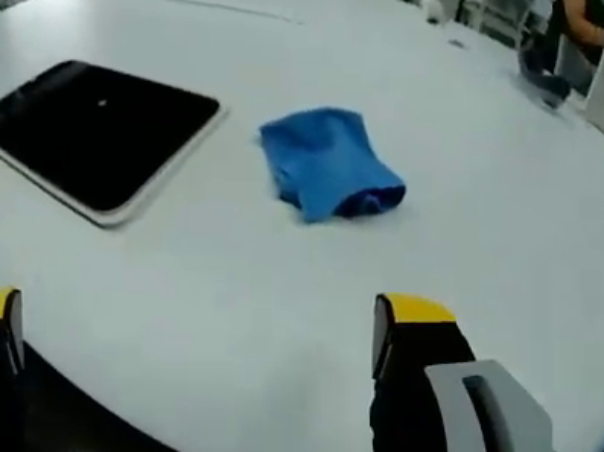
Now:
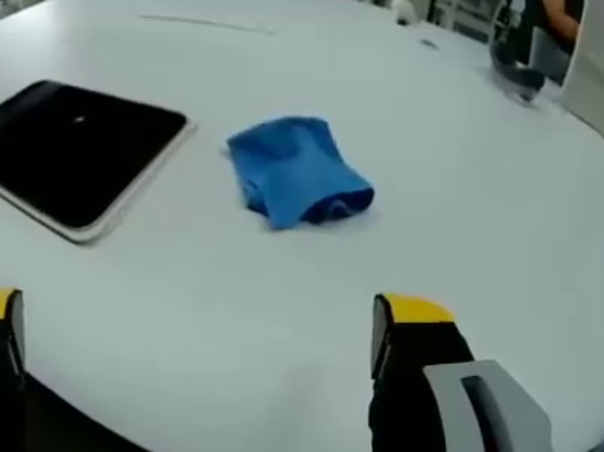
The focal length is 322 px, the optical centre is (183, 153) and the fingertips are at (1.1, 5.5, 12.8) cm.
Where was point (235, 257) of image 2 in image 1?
[264, 248]
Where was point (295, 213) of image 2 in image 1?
[328, 206]
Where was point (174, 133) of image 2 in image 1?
[206, 118]
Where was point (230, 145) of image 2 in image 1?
[263, 133]
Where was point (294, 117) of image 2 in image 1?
[329, 108]
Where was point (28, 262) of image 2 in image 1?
[50, 245]
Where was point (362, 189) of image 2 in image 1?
[395, 186]
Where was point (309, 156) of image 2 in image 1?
[343, 149]
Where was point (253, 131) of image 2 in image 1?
[287, 120]
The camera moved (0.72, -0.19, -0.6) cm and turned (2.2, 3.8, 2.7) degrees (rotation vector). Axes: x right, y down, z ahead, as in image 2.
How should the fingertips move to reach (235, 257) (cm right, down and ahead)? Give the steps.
Same point in image 1: (264, 248)
Lens distortion: too large to triangulate
Depth by eye ≈ 19.1 cm
Right of the camera ≈ 3.2 cm
Down from the camera ≈ 6.5 cm
Offset = (right, down, depth) - fingertips = (3.2, 6.5, 19.1) - (1.1, 5.5, 12.8) = (2.1, 1.0, 6.3) cm
Between the fingers? no
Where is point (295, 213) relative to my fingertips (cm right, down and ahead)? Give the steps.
Same point in image 1: (328, 206)
Lens distortion: too large to triangulate
Depth by eye ≈ 20.2 cm
Right of the camera ≈ 7.4 cm
Down from the camera ≈ 4.0 cm
Offset = (right, down, depth) - fingertips = (7.4, 4.0, 20.2) - (1.1, 5.5, 12.8) = (6.3, -1.5, 7.4) cm
Between the fingers? no
